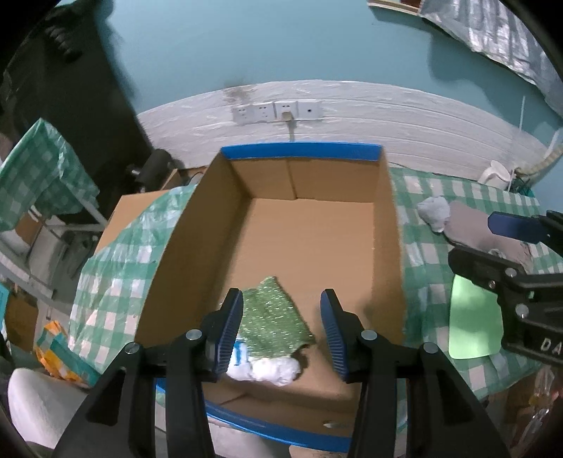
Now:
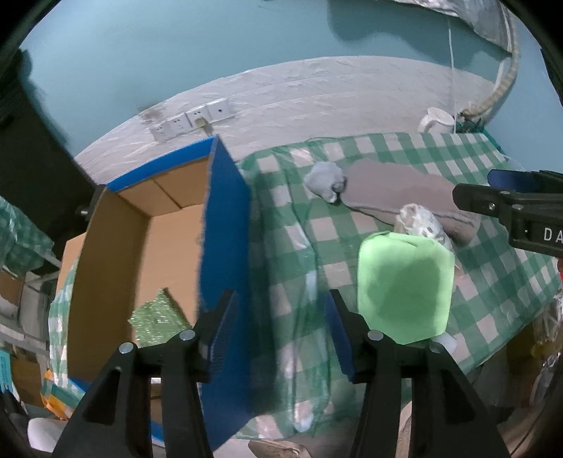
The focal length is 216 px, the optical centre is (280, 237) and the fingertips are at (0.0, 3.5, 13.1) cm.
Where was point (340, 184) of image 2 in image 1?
[448, 219]
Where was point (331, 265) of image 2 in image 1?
[435, 285]
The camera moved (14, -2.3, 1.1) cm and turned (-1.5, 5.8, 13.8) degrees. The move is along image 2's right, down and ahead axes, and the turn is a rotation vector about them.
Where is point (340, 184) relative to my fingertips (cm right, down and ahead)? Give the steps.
Match in image 1: (448, 219)
Lens distortion: too large to triangulate
Depth ≈ 27.6 cm
Right of the camera ≈ 8.0 cm
Down from the camera ≈ -7.1 cm
From the fingertips = (right, down, depth) - fingertips = (8.0, -7.1, 27.6) - (0.0, 3.5, 13.1) = (8.0, -10.6, 14.5) cm
Between the fingers? no
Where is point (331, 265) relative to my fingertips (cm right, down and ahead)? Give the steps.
Match in image 1: (435, 285)
Lens distortion: too large to triangulate
Depth ≈ 25.5 cm
Right of the camera ≈ 6.3 cm
Down from the camera ≈ 3.4 cm
From the fingertips = (right, down, depth) - fingertips = (6.3, 3.4, 25.5) - (0.0, 3.5, 13.1) = (6.3, -0.1, 12.4) cm
Between the fingers? no
